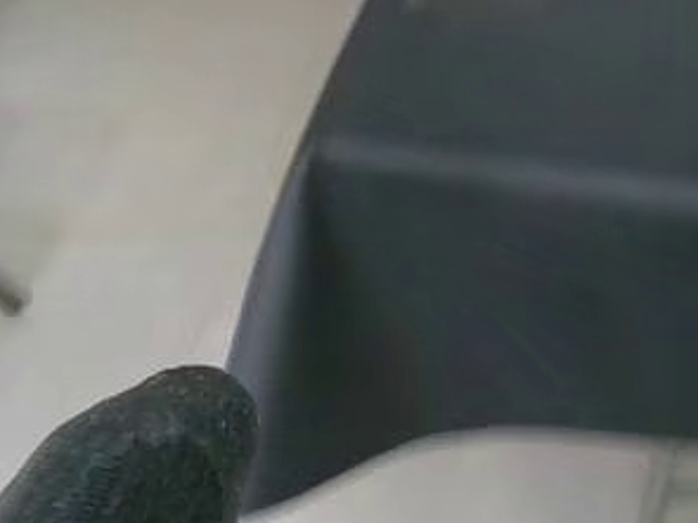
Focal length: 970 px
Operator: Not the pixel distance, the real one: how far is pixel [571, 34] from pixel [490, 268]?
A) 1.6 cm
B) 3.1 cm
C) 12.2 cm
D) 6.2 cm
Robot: C) 12.2 cm
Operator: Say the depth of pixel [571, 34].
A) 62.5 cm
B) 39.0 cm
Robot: B) 39.0 cm
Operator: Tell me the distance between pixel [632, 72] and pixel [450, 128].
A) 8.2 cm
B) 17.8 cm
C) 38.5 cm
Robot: A) 8.2 cm
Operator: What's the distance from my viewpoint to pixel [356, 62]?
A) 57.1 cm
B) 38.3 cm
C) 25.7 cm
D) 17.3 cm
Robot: B) 38.3 cm
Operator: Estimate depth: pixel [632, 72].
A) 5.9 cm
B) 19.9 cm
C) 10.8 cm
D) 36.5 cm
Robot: D) 36.5 cm
